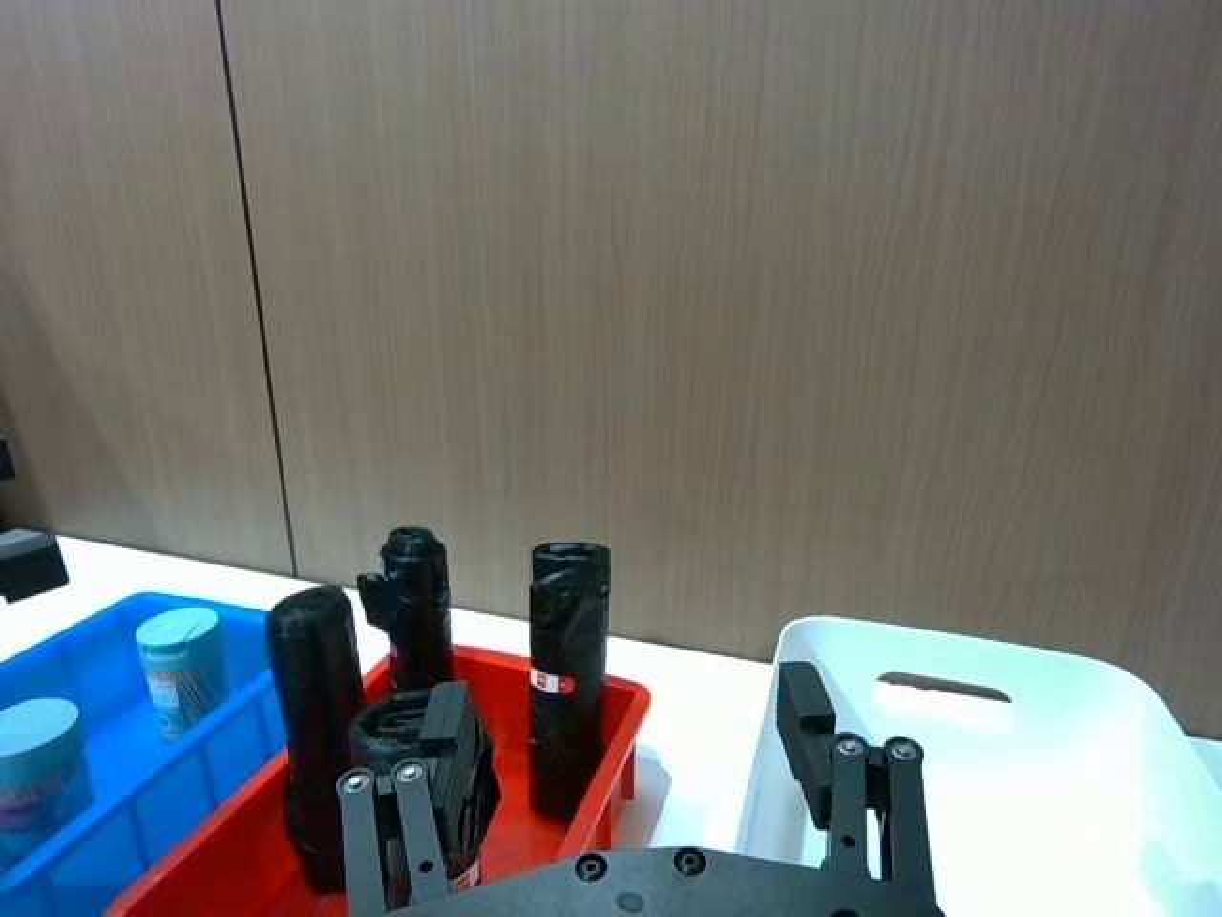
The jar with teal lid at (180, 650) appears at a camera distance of 479 millimetres.
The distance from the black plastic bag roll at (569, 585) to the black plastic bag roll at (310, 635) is 135 millimetres.
